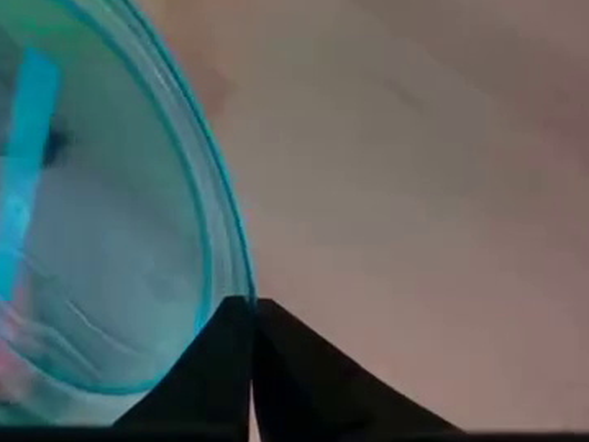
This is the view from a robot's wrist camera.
proximity winner the spot at 340,257 vs the spot at 91,130	The spot at 91,130.
proximity winner the spot at 458,145 vs the spot at 38,342	The spot at 38,342.
proximity winner the spot at 552,219 vs the spot at 45,204	The spot at 45,204.
camera range to the spot at 437,285	178 millimeters.
